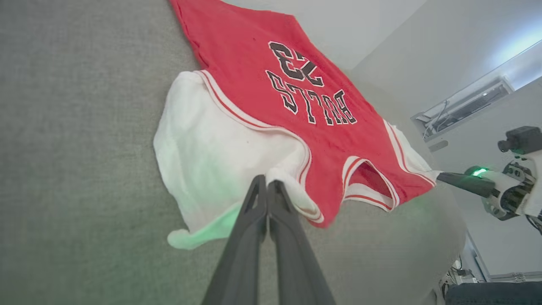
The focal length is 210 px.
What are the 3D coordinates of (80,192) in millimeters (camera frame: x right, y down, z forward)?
(-115, 28, 123)

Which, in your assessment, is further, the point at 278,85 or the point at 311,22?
the point at 311,22

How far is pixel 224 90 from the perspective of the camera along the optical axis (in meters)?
0.206

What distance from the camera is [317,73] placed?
353mm

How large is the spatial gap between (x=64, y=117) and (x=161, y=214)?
3.67 inches

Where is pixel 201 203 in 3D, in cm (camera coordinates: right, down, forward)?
(-4.8, 4.0, 14.5)

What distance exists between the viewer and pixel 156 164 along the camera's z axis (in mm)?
151

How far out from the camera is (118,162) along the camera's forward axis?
0.139 metres

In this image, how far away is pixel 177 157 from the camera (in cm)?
15.4

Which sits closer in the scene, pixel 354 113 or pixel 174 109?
pixel 174 109

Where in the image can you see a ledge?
[487,90]

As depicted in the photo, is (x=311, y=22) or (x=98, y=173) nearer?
(x=98, y=173)

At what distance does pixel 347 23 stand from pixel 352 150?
45.0 cm

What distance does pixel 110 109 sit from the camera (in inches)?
6.01

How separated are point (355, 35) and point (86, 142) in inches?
26.91

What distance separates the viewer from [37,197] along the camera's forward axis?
112 mm

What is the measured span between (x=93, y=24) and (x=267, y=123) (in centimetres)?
18.5

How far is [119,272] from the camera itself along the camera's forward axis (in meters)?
0.118
